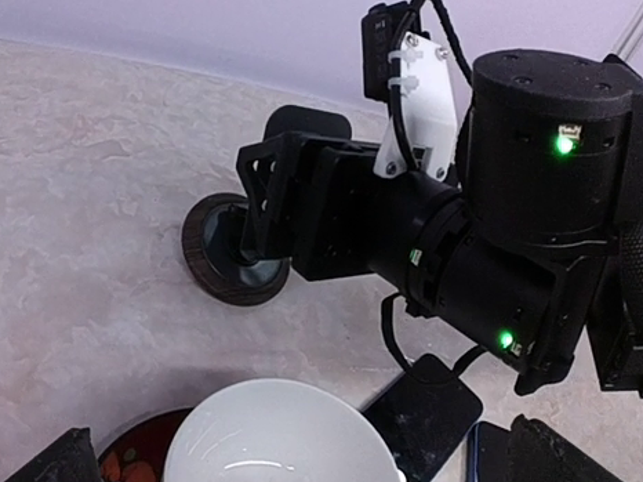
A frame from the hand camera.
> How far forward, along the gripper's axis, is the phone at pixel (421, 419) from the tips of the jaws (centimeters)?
16.9 cm
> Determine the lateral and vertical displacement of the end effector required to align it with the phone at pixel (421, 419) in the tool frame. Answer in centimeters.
9.1 cm right and 19.3 cm down
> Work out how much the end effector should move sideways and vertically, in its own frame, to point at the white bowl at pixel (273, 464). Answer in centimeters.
1.4 cm left and 14.3 cm down
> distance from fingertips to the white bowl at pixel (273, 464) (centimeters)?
17.3 cm
